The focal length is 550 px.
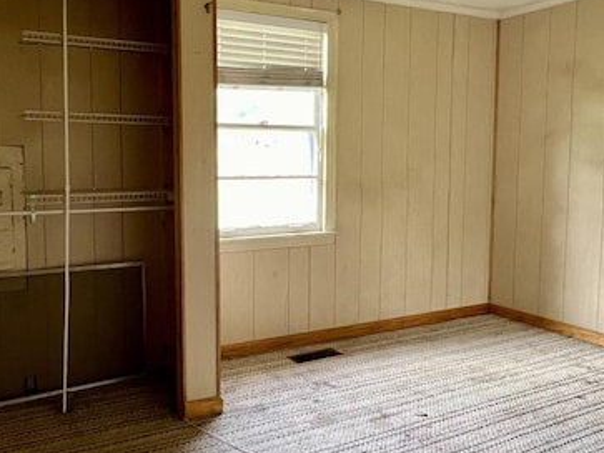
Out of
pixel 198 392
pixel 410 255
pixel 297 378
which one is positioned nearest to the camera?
pixel 198 392

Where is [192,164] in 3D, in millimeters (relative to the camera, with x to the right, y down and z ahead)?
(-523, -296, 2553)

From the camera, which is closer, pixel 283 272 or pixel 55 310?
pixel 55 310

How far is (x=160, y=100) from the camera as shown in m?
3.12

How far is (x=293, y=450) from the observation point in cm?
251

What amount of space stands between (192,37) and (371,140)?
71.3 inches

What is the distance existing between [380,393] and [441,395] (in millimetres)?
329

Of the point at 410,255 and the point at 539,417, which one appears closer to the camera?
the point at 539,417

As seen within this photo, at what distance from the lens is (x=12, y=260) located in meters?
2.76

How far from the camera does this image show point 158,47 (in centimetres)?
300

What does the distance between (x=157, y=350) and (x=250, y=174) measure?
1.24 m

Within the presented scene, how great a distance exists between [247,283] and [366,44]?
185cm

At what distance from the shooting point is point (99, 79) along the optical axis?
2897 millimetres

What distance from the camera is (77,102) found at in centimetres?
285

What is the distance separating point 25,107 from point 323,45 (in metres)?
1.96

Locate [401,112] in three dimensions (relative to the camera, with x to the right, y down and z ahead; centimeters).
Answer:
(71, -83, 410)

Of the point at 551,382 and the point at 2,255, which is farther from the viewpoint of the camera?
the point at 551,382

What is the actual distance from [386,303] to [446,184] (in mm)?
1037

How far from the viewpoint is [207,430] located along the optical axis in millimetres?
2629

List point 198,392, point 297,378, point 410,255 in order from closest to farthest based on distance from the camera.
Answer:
point 198,392, point 297,378, point 410,255

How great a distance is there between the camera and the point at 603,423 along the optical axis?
2949mm

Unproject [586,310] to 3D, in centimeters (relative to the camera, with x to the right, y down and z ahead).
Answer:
(196, 58, 420)

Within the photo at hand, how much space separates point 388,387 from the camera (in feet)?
10.6
